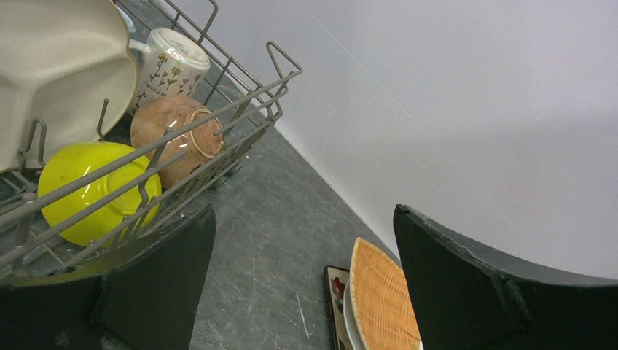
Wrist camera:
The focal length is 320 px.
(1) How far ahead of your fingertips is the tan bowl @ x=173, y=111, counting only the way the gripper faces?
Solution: 21.9 centimetres
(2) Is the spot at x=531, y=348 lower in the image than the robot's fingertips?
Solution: yes
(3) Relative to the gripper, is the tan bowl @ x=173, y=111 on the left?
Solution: yes
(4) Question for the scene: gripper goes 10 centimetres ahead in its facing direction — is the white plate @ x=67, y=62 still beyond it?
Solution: yes
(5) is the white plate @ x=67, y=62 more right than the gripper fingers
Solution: no
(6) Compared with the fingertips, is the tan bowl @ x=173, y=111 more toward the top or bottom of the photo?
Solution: top
